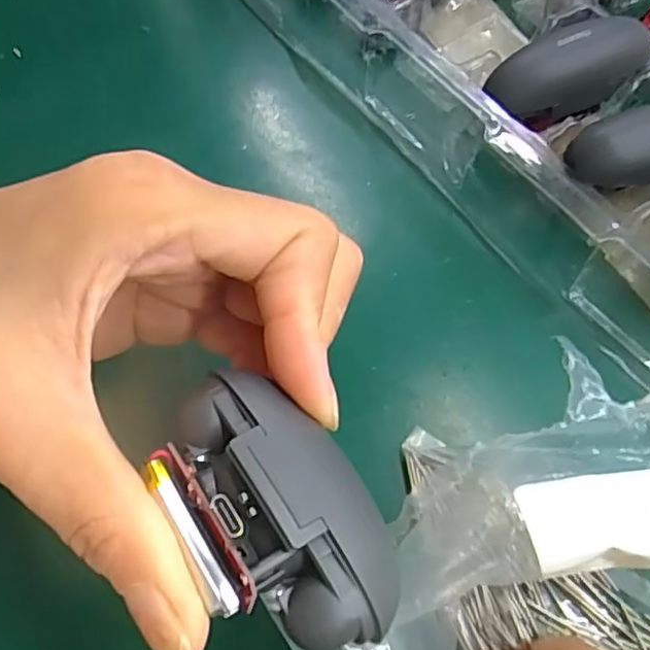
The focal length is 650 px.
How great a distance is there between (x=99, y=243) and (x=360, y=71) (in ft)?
0.585

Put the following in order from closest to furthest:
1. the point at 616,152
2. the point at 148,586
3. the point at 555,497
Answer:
the point at 148,586 → the point at 555,497 → the point at 616,152

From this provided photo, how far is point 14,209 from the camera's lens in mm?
144

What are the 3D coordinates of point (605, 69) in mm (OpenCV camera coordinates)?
(105, -96, 243)

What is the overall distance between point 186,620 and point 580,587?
4.99 inches

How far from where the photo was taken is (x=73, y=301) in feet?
0.448

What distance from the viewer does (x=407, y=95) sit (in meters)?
0.279

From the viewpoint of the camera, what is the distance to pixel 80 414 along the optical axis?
0.432ft

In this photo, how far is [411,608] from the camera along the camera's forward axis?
15.8 centimetres

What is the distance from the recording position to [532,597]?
0.194 meters

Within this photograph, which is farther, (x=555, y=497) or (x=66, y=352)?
(x=555, y=497)

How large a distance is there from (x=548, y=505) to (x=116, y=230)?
11.7 centimetres

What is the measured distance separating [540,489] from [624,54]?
17.6 cm

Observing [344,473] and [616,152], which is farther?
[616,152]

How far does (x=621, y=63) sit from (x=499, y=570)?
0.194 meters

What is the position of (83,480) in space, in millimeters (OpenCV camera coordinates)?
(-47, 30, 128)

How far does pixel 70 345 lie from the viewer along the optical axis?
136mm

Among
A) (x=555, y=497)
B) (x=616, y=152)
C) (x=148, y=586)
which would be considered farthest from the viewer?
(x=616, y=152)

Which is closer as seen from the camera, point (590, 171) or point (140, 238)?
point (140, 238)

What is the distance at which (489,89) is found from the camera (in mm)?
249

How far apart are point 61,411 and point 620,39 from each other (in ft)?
0.761

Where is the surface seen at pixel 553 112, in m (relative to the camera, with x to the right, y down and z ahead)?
(0.086, -0.080, 0.245)

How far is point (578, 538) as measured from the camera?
0.487 ft
